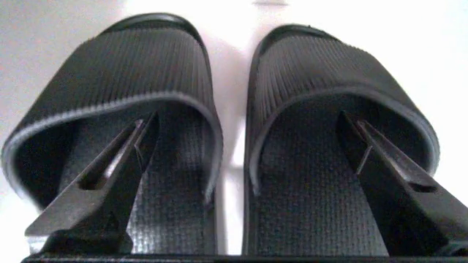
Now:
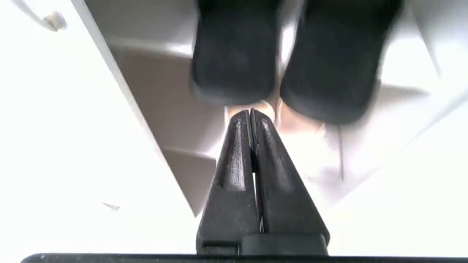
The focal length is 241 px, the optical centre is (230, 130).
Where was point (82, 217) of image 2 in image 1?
out of view
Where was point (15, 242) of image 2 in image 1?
out of view
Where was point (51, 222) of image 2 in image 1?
out of view
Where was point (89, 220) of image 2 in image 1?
out of view
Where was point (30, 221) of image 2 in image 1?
out of view
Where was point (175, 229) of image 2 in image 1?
out of view
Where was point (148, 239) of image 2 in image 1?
out of view
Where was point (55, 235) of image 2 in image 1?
out of view
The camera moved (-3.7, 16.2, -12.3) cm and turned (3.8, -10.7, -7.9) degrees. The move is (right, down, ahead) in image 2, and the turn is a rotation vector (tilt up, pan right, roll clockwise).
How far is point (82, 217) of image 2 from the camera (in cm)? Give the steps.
Match in image 1: out of view, so can't triangulate
Estimated depth ≈ 77.5 cm
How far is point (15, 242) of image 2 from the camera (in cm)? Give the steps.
Match in image 1: out of view, so can't triangulate
Estimated depth ≈ 74.0 cm
